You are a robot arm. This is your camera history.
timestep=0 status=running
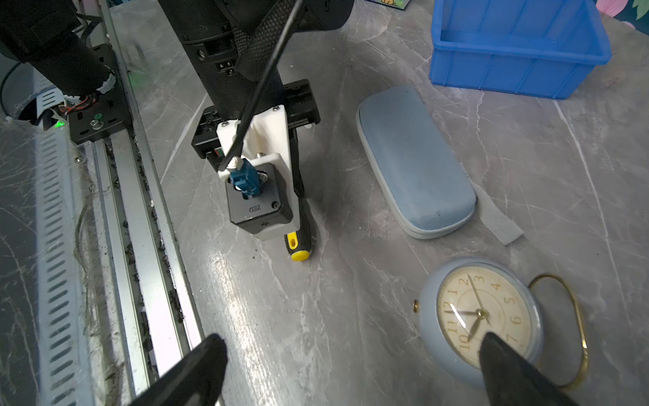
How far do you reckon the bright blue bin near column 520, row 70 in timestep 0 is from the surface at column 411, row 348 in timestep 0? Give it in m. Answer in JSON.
{"answer_m": 0.330}
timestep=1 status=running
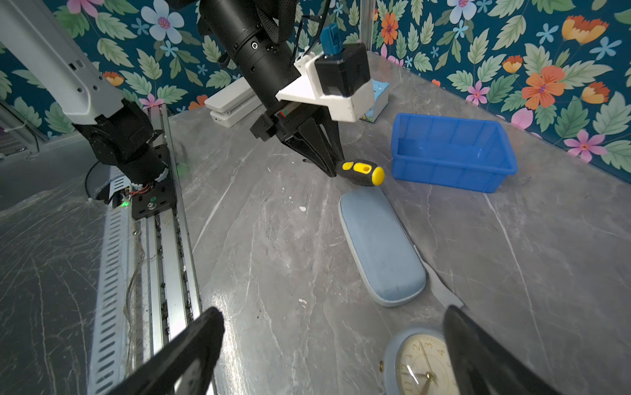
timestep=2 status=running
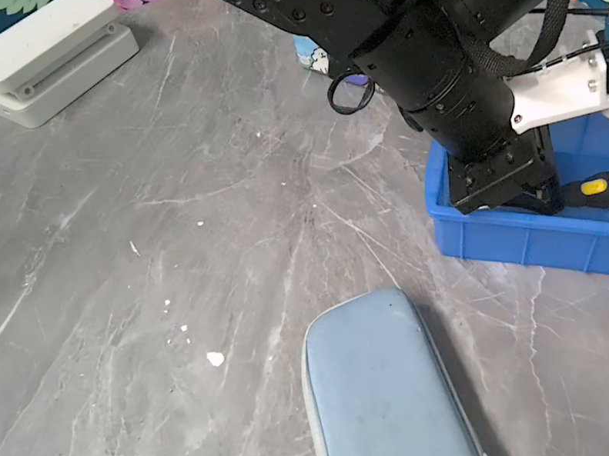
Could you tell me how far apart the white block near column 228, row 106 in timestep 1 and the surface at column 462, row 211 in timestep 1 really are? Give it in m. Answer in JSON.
{"answer_m": 0.555}
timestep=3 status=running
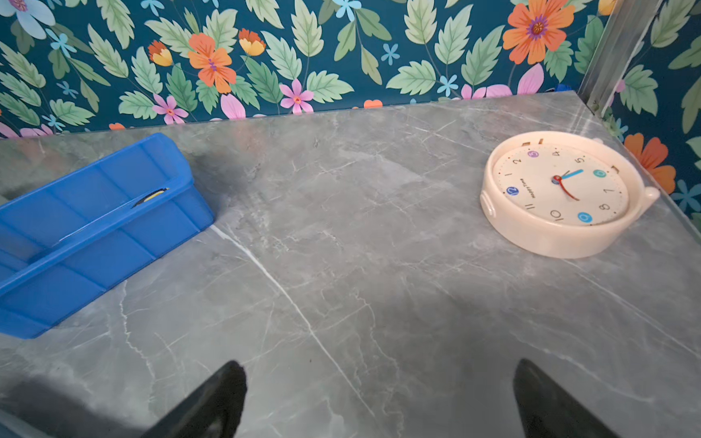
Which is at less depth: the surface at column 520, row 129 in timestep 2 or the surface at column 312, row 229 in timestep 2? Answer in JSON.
{"answer": "surface at column 520, row 129 in timestep 2"}
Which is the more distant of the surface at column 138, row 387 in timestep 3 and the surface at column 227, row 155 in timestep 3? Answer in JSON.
{"answer": "surface at column 227, row 155 in timestep 3"}
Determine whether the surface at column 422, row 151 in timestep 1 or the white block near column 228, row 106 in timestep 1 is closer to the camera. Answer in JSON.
{"answer": "surface at column 422, row 151 in timestep 1"}
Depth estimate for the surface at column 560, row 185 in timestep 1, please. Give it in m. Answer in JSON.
{"answer_m": 0.409}
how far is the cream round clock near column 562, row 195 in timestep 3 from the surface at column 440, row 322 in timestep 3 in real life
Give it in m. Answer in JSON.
{"answer_m": 0.148}
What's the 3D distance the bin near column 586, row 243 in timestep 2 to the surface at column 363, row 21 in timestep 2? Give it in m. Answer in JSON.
{"answer_m": 0.222}
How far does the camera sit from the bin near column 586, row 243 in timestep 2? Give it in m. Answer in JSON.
{"answer_m": 0.337}
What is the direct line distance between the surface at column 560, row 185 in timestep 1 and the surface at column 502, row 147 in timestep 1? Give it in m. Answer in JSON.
{"answer_m": 0.138}
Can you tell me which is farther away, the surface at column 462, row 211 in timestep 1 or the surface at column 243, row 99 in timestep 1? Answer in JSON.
{"answer": "surface at column 243, row 99 in timestep 1"}
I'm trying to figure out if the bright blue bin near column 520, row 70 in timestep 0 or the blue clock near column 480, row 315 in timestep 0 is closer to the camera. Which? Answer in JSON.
{"answer": "blue clock"}
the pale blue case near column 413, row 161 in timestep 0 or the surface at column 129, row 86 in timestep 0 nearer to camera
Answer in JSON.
{"answer": "pale blue case near column 413, row 161 in timestep 0"}
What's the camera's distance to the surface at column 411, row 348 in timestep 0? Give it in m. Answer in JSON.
{"answer_m": 0.215}
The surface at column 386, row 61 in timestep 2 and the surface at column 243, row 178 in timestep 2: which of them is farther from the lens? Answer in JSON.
{"answer": "surface at column 243, row 178 in timestep 2"}
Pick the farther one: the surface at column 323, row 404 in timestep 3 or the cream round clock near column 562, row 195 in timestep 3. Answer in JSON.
{"answer": "cream round clock near column 562, row 195 in timestep 3"}
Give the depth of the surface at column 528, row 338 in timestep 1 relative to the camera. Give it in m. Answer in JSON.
{"answer_m": 0.266}
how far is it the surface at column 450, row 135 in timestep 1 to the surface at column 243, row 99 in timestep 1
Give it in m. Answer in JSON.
{"answer_m": 0.511}
